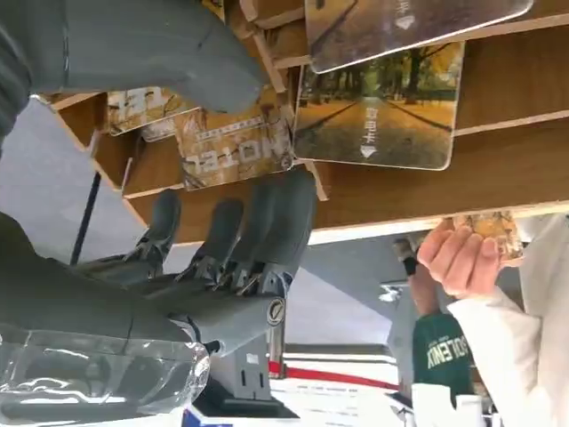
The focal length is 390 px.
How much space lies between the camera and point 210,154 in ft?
0.546

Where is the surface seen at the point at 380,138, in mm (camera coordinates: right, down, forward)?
(33, -26, 138)

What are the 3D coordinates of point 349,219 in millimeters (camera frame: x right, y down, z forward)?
(27, 2, 165)

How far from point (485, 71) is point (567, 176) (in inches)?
1.81

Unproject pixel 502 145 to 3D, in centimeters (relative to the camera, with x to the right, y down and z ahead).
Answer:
(8.3, -2.6, 15.3)

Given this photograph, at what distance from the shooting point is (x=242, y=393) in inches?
43.98

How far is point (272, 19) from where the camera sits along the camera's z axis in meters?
0.122

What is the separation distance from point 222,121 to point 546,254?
801 mm

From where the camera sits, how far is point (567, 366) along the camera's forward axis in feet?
2.116

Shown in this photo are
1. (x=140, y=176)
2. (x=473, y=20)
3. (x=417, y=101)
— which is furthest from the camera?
(x=140, y=176)

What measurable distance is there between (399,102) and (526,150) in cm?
5.4

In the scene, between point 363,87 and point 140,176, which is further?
point 140,176

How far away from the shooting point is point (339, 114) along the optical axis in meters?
0.140

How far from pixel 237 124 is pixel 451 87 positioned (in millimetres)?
80

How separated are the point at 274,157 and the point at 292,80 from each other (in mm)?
30

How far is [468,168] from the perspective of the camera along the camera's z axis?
6.10 inches

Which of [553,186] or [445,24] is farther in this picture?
[553,186]

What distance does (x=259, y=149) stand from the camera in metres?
0.158

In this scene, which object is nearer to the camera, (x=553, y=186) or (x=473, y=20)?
(x=473, y=20)

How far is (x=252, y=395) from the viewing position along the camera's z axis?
115.3cm

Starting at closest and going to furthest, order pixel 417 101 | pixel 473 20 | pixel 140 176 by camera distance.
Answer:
pixel 473 20 < pixel 417 101 < pixel 140 176

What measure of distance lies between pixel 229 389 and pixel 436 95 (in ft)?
3.720

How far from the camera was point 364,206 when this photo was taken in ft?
0.541
